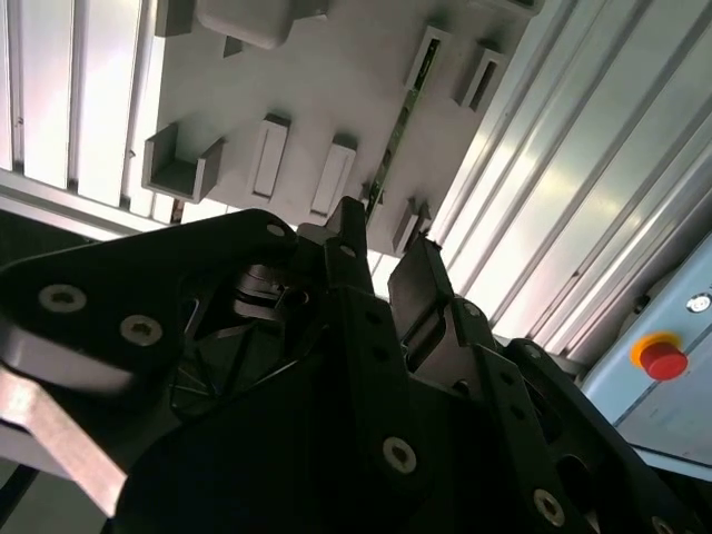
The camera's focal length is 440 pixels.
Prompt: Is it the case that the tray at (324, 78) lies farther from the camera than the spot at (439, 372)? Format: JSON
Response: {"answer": true}

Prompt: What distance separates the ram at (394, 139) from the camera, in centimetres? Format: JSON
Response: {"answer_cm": 29.9}

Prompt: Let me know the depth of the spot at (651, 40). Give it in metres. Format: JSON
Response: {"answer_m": 0.271}

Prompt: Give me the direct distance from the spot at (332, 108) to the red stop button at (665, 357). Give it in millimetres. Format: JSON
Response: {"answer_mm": 304}

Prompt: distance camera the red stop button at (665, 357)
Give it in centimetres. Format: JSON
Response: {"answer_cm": 32.6}

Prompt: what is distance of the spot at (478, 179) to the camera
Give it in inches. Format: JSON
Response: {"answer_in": 12.7}

